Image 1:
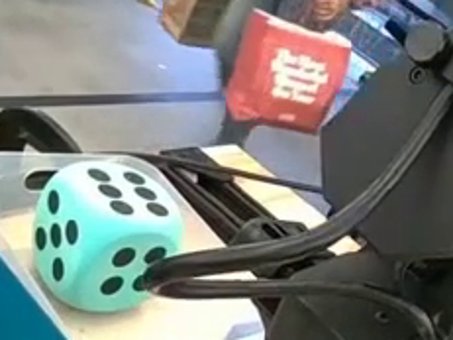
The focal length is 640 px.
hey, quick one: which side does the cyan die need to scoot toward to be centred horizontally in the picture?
right

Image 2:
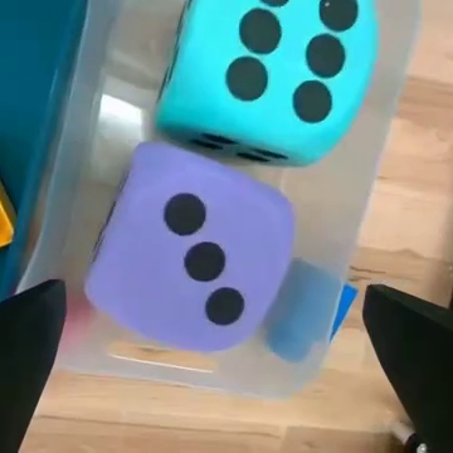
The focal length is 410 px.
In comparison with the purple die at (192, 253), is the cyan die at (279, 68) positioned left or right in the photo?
right

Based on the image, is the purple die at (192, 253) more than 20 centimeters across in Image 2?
nope

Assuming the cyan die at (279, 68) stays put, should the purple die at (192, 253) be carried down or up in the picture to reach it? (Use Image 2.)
up

